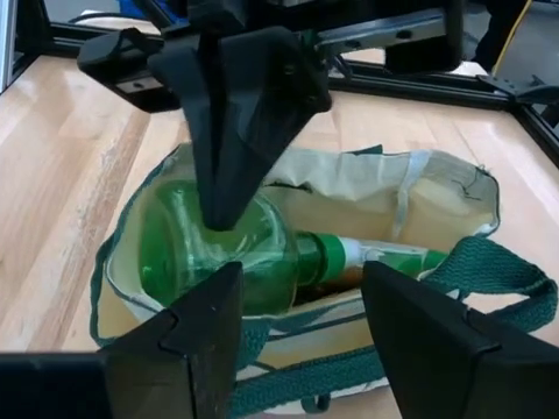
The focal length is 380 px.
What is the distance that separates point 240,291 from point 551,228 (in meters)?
0.454

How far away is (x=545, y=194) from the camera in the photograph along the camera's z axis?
1.546ft

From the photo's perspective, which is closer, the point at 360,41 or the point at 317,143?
the point at 360,41

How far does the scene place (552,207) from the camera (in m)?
0.456

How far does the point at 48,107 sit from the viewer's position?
44.1cm

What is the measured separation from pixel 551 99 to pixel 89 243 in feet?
2.258

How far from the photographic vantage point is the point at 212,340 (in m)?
0.069

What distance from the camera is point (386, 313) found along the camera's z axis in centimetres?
9.1

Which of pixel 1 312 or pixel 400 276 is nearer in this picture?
pixel 400 276

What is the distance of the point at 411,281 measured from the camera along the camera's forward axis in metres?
0.091

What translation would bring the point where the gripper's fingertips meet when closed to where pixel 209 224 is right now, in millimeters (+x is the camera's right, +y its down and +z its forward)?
(-38, -13, 59)

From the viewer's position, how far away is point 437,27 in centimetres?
13.6

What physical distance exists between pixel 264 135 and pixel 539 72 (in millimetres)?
3667

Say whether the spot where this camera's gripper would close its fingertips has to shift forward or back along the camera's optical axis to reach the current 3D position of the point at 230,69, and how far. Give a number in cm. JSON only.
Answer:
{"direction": "forward", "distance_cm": 5.2}

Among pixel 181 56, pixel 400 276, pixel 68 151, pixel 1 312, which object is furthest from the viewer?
pixel 68 151

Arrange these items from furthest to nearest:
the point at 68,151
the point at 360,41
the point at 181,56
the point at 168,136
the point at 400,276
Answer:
the point at 168,136
the point at 68,151
the point at 181,56
the point at 360,41
the point at 400,276

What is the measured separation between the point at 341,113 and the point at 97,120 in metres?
0.319

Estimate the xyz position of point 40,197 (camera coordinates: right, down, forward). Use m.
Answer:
(-0.223, -0.011, 0.342)

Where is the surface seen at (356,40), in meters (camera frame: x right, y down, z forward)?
(0.030, -0.066, 0.150)

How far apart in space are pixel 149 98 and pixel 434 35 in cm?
16.3

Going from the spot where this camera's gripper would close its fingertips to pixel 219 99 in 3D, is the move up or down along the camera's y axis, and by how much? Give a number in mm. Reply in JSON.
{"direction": "up", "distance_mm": 70}

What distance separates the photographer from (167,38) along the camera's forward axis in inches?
7.20

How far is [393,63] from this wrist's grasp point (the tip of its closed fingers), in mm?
108

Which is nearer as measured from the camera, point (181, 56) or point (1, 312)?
point (181, 56)

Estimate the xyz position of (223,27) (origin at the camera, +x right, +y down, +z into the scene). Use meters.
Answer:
(-0.025, -0.081, 0.168)

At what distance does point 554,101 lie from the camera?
0.611 m

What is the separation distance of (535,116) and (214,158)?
605 mm
